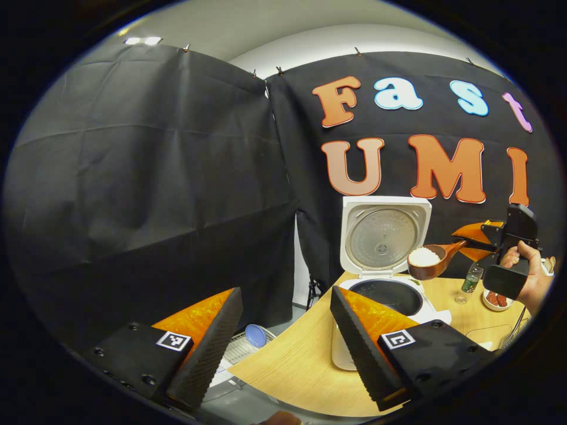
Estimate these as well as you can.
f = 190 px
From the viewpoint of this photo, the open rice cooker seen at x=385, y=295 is 457 mm away.
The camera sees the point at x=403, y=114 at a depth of 606 mm.
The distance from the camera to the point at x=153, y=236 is 440 mm.
